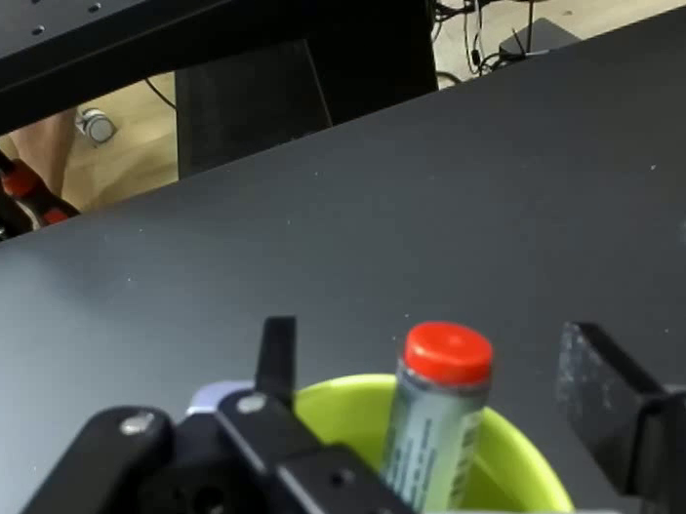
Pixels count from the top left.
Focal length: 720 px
Measured from the camera, the lime mug near 515,469 is one hundred fifty millimetres away.
In camera coordinates, the surface at 665,218 has a depth of two hundred eighty-six millimetres.
The real-world distance between the surface at 169,506 and the marker near 433,435 is approximately fifty-four millimetres.
The marker near 433,435 is at a depth of one hundred thirty-nine millimetres.
